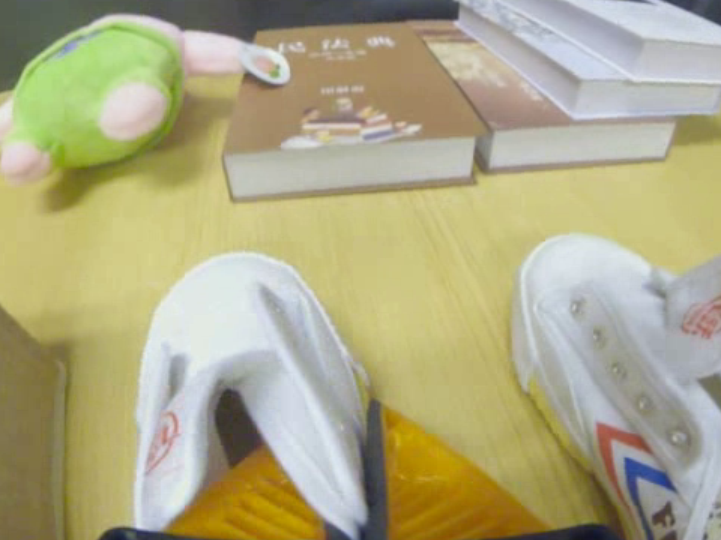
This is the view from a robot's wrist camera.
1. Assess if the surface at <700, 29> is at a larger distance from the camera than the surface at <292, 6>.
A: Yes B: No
B
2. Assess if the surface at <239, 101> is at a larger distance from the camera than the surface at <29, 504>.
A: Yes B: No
A
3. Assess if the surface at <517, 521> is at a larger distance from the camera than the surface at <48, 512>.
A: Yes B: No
B
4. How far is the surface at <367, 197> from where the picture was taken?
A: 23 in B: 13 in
B
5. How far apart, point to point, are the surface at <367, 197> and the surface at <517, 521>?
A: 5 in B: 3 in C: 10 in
C
